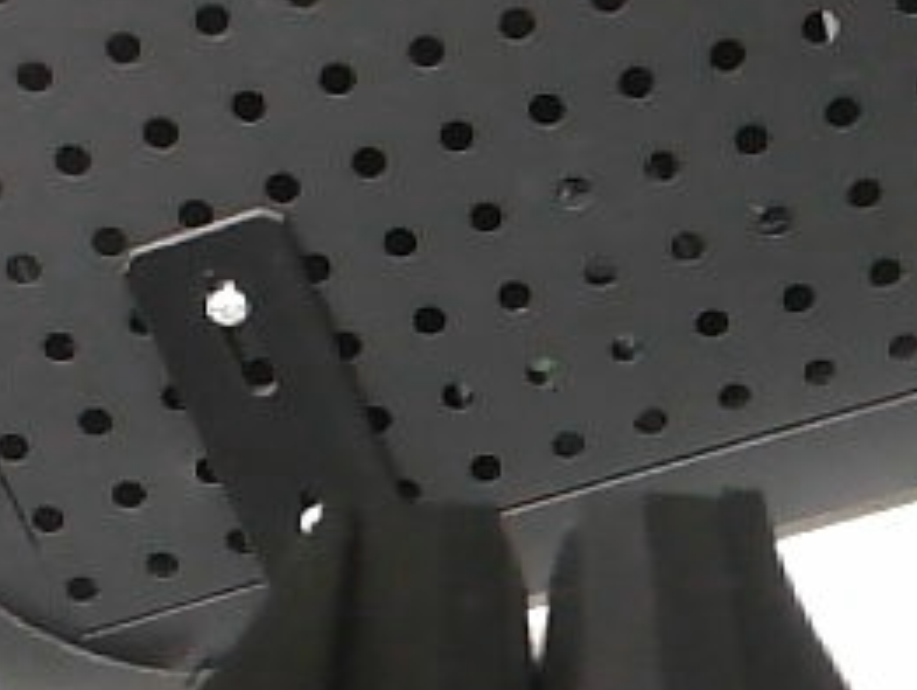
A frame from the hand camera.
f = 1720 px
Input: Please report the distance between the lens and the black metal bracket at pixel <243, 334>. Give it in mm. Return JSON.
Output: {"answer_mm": 300}
